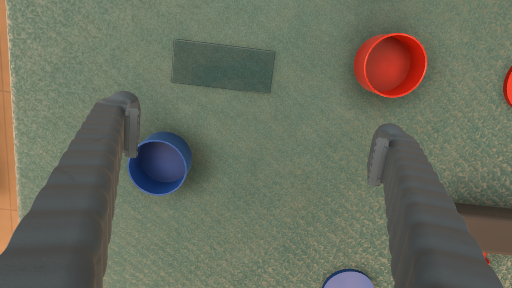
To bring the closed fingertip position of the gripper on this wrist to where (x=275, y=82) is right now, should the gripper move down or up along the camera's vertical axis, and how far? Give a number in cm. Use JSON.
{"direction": "up", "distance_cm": 7.9}

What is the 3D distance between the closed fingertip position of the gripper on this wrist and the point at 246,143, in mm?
225

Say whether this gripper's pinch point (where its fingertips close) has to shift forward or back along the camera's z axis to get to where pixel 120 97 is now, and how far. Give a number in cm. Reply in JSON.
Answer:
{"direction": "back", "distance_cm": 2.9}

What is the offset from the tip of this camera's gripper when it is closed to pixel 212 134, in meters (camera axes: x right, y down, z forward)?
(-0.064, -0.006, 0.220)

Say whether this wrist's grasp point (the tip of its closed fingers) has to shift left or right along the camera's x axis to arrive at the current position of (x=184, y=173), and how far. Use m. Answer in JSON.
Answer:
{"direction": "left", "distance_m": 0.107}

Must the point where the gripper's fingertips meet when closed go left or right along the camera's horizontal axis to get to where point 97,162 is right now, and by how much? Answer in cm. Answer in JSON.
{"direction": "left", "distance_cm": 6.7}

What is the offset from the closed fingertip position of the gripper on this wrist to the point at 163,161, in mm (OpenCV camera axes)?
(-137, 34, 227)

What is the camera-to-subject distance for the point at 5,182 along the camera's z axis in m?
1.323

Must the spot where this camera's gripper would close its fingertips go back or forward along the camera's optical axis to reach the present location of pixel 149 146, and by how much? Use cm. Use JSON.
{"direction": "forward", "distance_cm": 22.1}

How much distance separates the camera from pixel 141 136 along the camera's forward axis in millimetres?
523

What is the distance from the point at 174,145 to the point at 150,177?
0.088 meters

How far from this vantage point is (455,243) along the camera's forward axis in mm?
118

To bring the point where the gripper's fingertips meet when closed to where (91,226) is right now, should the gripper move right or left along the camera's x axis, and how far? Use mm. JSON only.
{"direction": "left", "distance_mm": 47}

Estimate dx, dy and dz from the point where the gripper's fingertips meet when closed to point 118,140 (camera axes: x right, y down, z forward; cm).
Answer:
(-7.5, 0.6, -10.8)

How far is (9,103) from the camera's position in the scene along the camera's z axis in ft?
4.088

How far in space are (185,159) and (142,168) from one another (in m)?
0.088

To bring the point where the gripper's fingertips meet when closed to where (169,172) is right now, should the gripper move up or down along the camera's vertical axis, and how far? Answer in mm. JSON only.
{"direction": "down", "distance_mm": 50}

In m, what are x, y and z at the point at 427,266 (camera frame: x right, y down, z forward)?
(0.050, 0.036, 0.104)

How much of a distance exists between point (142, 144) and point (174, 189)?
0.086m

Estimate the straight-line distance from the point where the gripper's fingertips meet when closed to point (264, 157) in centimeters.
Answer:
23.3
